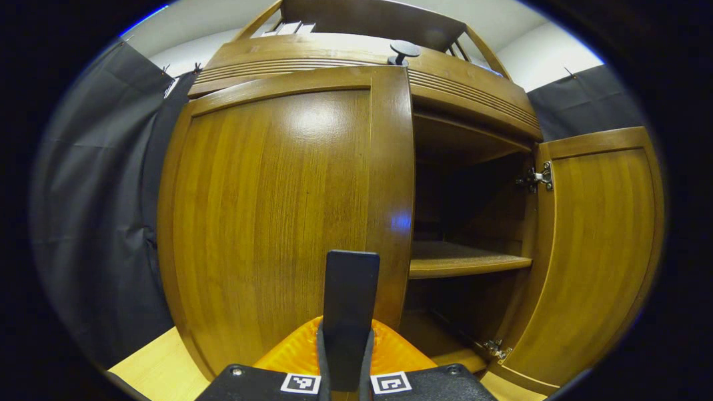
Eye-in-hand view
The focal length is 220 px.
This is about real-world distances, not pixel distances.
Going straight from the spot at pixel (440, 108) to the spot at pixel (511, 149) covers 14.4 centimetres.
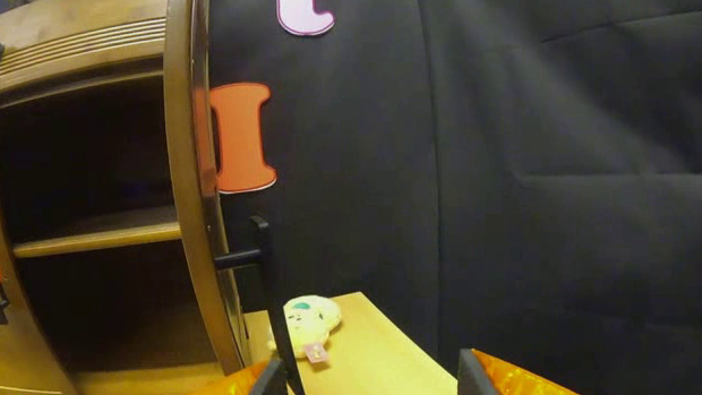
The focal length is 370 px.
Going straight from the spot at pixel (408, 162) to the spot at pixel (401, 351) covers 66.5 centimetres.
